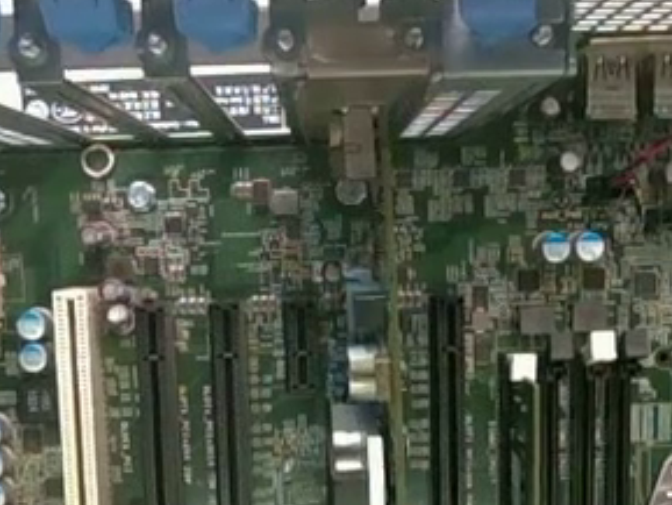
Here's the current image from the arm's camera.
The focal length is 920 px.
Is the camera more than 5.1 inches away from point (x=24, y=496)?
Yes.

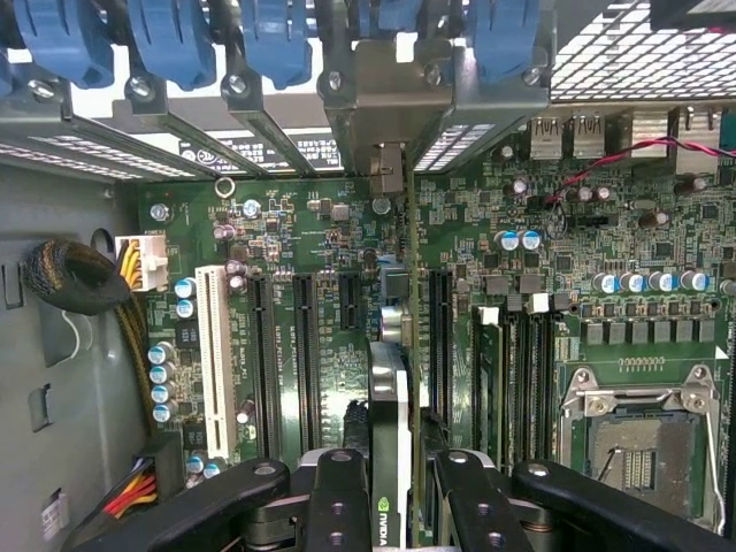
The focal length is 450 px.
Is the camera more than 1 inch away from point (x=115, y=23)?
Yes.

